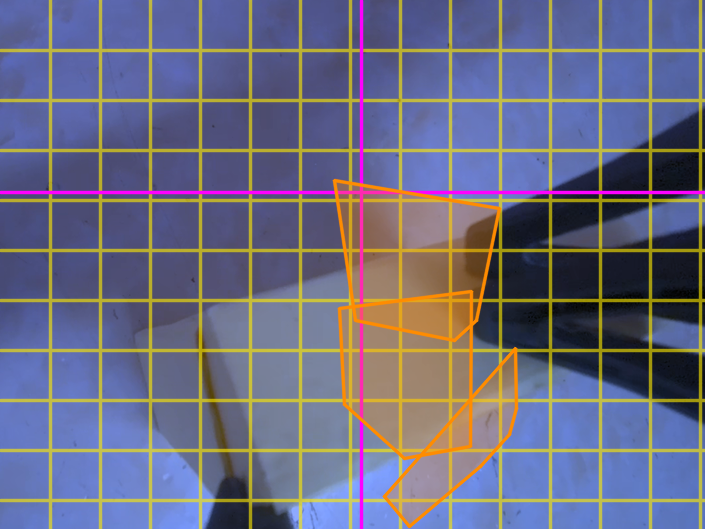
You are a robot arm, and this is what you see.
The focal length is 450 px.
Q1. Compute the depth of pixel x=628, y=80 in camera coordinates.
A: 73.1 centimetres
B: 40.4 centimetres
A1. B

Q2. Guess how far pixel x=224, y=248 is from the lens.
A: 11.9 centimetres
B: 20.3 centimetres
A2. B

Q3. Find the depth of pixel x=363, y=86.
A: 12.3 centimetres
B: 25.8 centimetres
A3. B

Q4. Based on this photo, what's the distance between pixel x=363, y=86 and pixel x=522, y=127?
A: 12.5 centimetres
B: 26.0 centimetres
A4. A

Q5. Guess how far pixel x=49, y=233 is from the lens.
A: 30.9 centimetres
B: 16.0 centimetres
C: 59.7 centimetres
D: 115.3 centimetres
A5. B

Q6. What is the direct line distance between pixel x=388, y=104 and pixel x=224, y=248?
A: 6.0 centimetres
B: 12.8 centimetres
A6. B

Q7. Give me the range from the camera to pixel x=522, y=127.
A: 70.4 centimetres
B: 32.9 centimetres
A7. B

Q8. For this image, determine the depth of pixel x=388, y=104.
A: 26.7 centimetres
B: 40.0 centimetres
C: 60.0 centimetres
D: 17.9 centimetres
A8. A

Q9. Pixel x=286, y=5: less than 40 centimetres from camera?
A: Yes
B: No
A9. A

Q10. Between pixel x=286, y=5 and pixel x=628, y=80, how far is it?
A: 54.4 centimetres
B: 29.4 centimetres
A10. B

